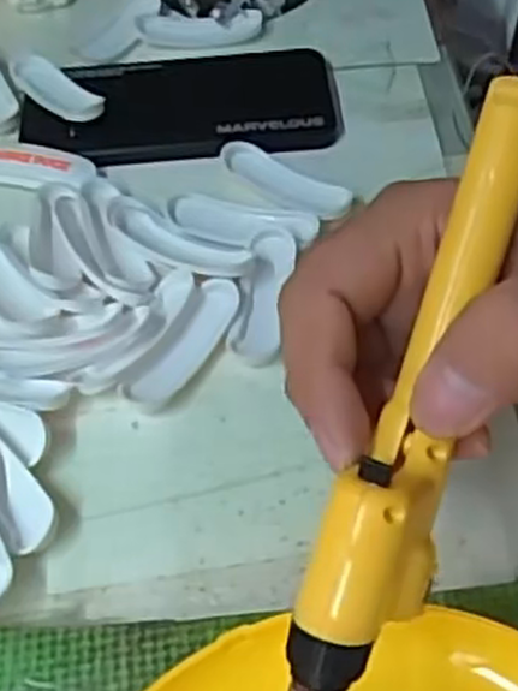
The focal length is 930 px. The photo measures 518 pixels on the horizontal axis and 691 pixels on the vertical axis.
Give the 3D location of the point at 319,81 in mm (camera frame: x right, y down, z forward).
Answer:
(32, -141, 500)

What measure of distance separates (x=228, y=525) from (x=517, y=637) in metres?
0.120

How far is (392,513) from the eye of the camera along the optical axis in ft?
0.675

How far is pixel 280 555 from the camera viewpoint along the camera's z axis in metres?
0.339

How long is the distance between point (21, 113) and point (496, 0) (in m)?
0.620

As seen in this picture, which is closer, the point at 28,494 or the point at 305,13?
the point at 28,494

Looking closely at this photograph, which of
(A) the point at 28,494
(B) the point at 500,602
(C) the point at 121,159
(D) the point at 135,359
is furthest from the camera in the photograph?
(C) the point at 121,159

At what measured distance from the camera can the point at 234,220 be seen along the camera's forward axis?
0.438 m

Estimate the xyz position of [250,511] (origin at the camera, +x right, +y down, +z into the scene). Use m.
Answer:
(-0.003, 0.063, 0.352)

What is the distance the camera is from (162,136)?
470 mm

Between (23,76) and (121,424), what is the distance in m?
0.220

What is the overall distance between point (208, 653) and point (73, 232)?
218mm

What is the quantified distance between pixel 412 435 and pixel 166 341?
18.7 cm

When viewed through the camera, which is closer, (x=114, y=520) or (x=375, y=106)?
(x=114, y=520)

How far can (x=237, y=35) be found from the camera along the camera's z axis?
0.539 m

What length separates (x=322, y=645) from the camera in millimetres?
206

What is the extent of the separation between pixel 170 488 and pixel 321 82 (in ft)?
0.817

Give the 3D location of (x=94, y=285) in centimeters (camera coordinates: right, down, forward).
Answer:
(-7.1, -2.6, 41.2)

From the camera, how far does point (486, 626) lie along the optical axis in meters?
0.272

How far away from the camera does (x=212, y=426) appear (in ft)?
1.233

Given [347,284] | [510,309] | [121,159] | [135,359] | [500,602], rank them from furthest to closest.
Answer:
[121,159] → [135,359] → [500,602] → [347,284] → [510,309]

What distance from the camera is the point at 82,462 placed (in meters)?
0.368

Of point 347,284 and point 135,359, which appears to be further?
point 135,359
